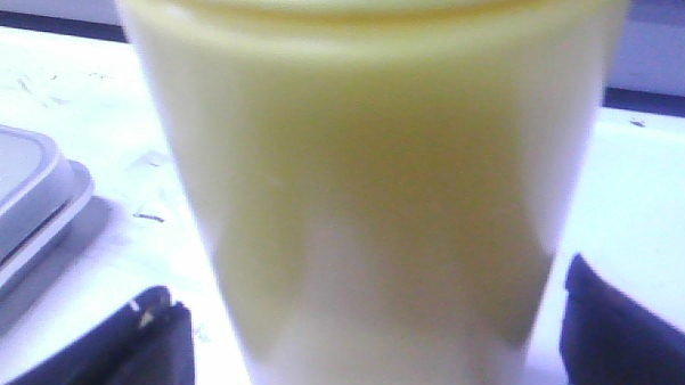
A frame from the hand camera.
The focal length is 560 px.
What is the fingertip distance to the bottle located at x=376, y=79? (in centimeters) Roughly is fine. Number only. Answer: 6
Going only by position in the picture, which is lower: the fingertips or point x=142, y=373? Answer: point x=142, y=373
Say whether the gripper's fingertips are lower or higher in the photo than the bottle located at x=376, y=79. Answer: lower
